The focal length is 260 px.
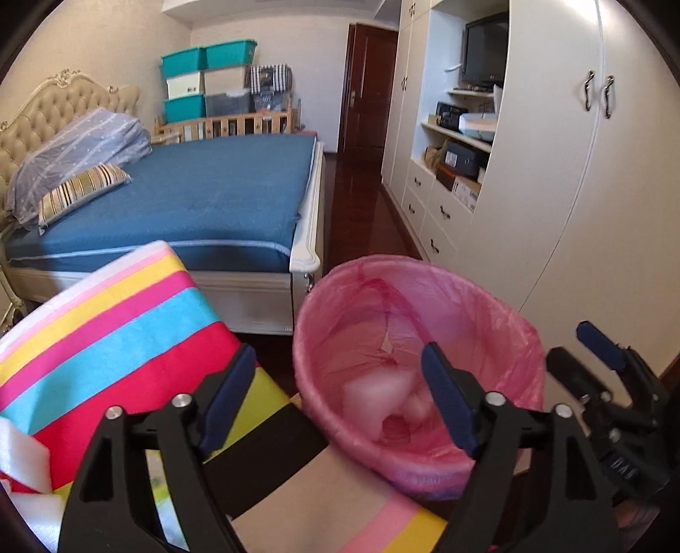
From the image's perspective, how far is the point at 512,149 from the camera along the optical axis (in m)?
0.679

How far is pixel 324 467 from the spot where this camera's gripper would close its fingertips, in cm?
9.4

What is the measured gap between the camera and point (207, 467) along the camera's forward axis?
12.9cm

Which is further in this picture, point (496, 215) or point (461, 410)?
point (496, 215)

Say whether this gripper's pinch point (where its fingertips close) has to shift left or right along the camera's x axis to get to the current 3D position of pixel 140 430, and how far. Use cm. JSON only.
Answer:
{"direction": "left", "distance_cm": 6.2}

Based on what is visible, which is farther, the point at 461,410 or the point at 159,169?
the point at 159,169

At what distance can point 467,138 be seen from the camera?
3.580 ft

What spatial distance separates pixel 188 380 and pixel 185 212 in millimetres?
665

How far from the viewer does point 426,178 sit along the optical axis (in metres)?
1.486

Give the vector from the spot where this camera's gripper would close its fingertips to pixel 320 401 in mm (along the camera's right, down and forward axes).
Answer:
(-12, 43, 25)

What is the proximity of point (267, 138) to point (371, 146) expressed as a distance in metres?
2.122

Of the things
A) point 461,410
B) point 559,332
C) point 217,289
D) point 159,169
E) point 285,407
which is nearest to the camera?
point 461,410

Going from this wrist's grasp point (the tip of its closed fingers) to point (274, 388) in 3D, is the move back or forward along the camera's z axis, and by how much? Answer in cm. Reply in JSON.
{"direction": "forward", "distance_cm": 5.9}

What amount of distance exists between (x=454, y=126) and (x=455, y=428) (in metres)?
1.639

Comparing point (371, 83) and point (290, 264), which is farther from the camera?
point (371, 83)

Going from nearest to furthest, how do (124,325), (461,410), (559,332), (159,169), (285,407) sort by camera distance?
1. (461,410)
2. (285,407)
3. (124,325)
4. (559,332)
5. (159,169)

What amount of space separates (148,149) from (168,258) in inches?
80.98

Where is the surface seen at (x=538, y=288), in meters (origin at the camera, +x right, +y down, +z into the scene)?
(0.587, 0.023, 0.612)

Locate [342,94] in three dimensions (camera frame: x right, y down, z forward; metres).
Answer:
(0.039, -2.604, 3.011)

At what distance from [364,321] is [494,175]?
862mm

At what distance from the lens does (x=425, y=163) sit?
1556 millimetres

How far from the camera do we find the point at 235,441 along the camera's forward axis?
0.150m

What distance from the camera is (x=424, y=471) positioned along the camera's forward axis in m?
0.120

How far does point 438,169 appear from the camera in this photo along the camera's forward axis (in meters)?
1.293

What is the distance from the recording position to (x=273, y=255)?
2.320 ft

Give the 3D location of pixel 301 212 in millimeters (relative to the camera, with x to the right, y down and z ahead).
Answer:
(-132, -237, 891)

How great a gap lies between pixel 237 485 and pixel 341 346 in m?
0.227
